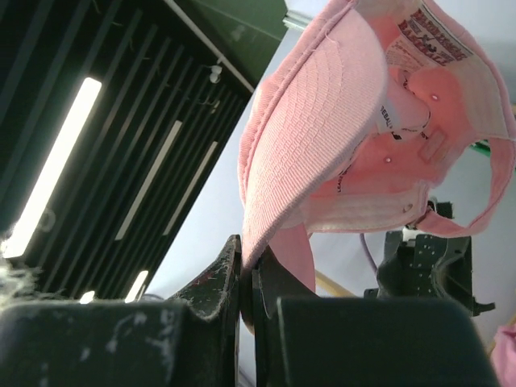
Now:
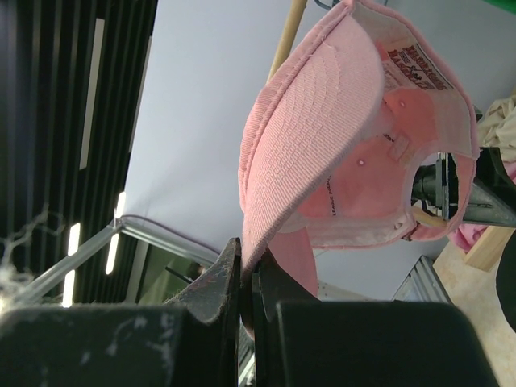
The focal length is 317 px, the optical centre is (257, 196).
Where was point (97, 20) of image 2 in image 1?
[177, 122]
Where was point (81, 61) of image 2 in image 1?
[152, 149]
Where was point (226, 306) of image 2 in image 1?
on the gripper
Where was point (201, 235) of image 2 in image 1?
hidden
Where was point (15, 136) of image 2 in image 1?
[75, 197]
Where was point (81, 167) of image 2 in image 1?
[116, 238]
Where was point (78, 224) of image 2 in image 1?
[93, 291]
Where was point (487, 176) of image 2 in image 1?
out of view
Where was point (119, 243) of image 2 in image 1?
hidden
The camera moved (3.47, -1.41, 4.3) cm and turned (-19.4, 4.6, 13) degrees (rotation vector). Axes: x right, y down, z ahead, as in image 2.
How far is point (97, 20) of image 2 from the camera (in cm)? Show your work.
In image 1: (177, 122)
Lens distortion: small
Without the rotation = (177, 122) rotated by (19.4, -4.6, -13) degrees = (105, 19)
Parallax in x = 105 − 97 = 8 px, too small to triangulate
Depth by eye ≈ 211.9 cm
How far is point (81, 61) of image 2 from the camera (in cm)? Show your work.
In image 1: (152, 149)
Lens distortion: small
Without the rotation = (152, 149) rotated by (19.4, -4.6, -13) degrees = (88, 59)
Parallax in x = 88 − 81 = 7 px, too small to triangulate
Depth by eye ≈ 211.9 cm
